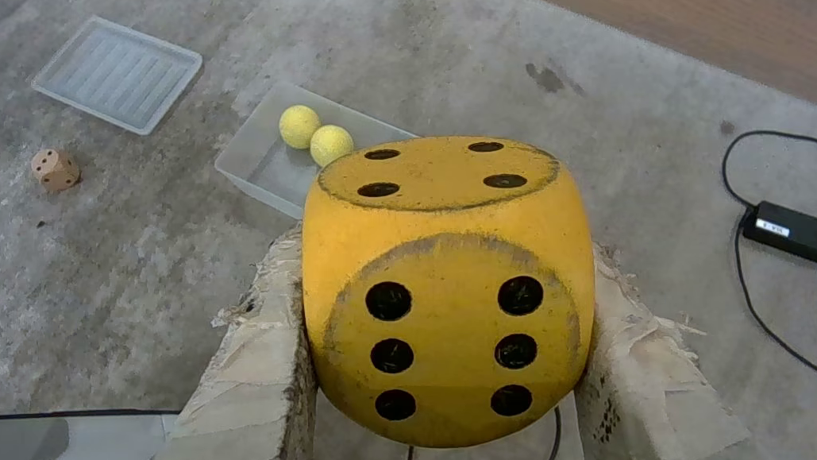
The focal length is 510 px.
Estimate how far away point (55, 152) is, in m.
0.814
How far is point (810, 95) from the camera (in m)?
0.807
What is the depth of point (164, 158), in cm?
85.5
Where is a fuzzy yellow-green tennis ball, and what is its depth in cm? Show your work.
Pixel: (301, 122)
Edge pixels: (287, 144), (308, 107)
Apparent size = √((308 − 287)² + (144 − 107)²) = 43 px
Actual size ≈ 6.5 cm
Depth = focal length × actual size / apparent size = 510 × 6.5 / 43 = 77.1 cm
